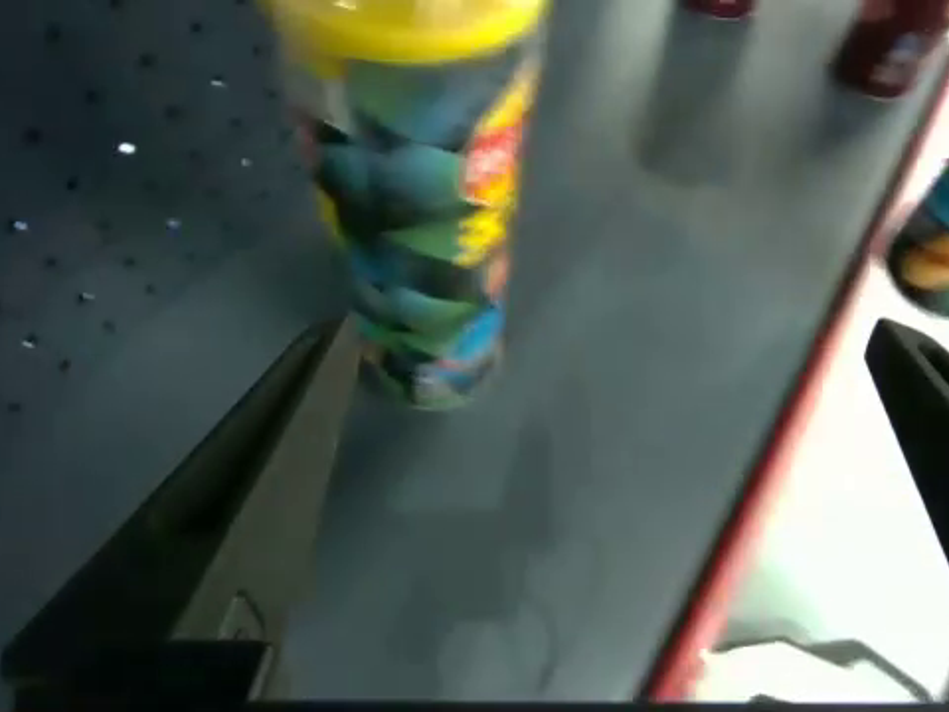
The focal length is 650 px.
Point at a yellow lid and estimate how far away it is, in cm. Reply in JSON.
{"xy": [378, 30], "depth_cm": 14.1}
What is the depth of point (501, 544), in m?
0.292
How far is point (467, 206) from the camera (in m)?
0.198
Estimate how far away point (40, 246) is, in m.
0.253
